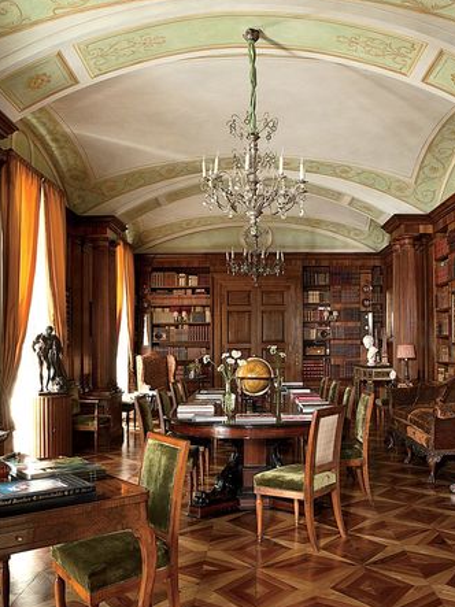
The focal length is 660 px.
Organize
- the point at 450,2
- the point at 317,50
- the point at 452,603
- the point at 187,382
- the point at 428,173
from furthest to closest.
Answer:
the point at 187,382 > the point at 428,173 > the point at 317,50 > the point at 450,2 > the point at 452,603

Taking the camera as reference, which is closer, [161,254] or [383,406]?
[383,406]

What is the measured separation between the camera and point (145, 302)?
13540 millimetres

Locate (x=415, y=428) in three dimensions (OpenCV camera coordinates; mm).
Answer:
(1974, 1306, 6901)

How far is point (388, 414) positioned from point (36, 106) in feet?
19.1

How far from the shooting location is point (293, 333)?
528 inches

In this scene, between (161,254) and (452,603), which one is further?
(161,254)

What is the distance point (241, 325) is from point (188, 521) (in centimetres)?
844

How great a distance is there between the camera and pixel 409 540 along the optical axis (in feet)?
15.0

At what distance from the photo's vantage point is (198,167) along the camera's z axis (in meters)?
9.33

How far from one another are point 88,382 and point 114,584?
688cm

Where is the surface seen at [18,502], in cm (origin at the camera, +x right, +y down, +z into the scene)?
(-70, 67, 227)

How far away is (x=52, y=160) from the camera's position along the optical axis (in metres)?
8.32

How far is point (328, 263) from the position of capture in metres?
13.5

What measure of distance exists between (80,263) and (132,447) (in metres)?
2.74

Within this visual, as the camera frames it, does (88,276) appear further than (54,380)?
Yes

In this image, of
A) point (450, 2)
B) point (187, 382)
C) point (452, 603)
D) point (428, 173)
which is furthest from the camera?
point (187, 382)

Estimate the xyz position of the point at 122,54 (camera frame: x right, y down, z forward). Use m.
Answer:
(-0.86, -2.04, 5.42)

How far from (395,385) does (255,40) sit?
575 cm

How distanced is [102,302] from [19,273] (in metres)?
3.11

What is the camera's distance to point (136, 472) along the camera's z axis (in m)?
7.06

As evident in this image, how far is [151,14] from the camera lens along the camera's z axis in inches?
184

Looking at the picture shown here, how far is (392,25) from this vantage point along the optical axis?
184 inches
